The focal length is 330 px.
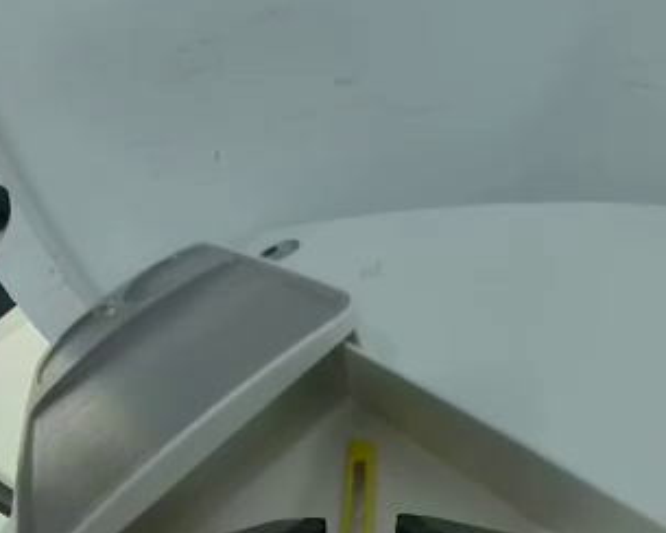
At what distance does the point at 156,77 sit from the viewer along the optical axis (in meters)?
0.47

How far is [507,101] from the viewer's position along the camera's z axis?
646mm

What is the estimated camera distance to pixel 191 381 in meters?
0.15

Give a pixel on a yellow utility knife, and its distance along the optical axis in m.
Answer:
(354, 496), 0.131 m

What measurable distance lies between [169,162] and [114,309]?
1.081 ft

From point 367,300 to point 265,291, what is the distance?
12.1 centimetres

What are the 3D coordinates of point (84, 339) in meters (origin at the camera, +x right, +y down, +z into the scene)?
(-0.205, 0.049, 0.237)

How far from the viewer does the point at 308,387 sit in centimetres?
16.4

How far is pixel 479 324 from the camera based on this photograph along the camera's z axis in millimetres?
226

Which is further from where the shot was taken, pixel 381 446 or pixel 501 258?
pixel 501 258

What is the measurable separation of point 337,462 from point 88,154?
572 mm

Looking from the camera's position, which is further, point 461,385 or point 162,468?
point 461,385

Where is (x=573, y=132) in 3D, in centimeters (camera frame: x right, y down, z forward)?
(44.9, -28.7, 55.3)

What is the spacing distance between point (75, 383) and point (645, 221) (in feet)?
1.76

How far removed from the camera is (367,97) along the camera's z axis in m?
0.58

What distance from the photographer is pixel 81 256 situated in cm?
50.5

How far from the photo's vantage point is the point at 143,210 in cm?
52.4

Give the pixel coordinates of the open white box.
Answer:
(588, 505)

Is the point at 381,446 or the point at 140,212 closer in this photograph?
the point at 381,446
